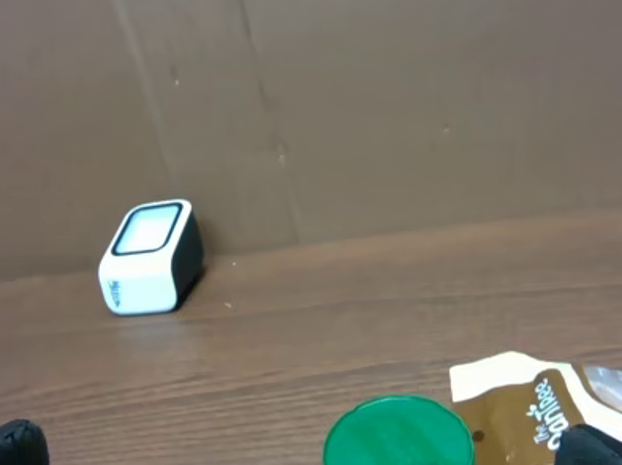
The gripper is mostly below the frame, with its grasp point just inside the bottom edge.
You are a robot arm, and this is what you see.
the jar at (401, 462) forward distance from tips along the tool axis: 9 centimetres
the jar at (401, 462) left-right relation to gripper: right
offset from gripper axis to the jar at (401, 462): right: 4 centimetres, down: 10 centimetres
